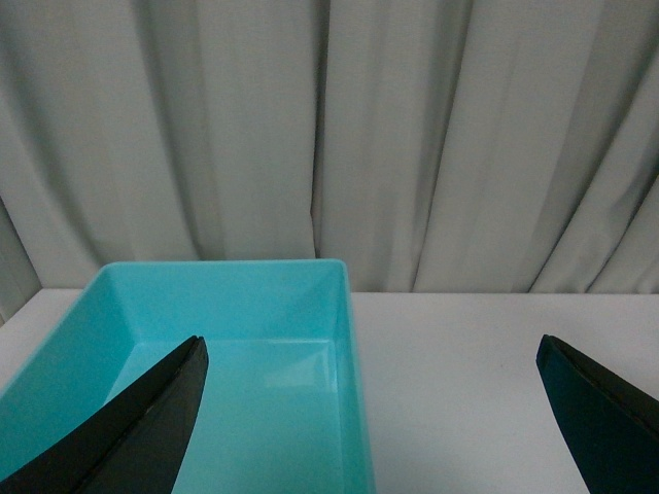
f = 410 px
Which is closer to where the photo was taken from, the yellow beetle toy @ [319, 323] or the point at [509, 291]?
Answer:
I'd need a view that shows the yellow beetle toy, and this one doesn't.
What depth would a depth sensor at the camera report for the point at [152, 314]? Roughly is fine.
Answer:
The point at [152, 314] sits about 17 inches away.
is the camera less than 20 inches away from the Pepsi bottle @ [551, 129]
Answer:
I'd need a view that shows the Pepsi bottle, and this one doesn't.
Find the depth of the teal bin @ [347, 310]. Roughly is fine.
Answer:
Roughly 13 inches from the viewpoint.
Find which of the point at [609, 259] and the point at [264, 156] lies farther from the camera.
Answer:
It would be the point at [609, 259].
